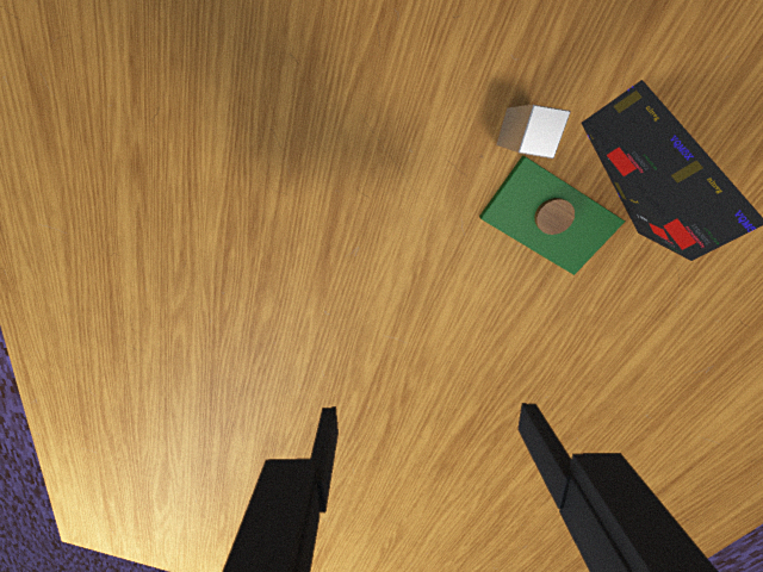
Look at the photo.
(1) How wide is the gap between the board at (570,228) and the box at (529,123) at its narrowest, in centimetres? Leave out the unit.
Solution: 0.4
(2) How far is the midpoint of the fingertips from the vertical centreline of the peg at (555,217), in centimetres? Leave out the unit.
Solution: 11.4
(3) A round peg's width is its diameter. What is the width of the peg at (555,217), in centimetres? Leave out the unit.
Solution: 3.0
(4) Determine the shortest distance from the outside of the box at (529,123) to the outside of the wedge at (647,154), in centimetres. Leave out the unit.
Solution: 3.7
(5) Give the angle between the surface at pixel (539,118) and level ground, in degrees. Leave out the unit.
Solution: 0
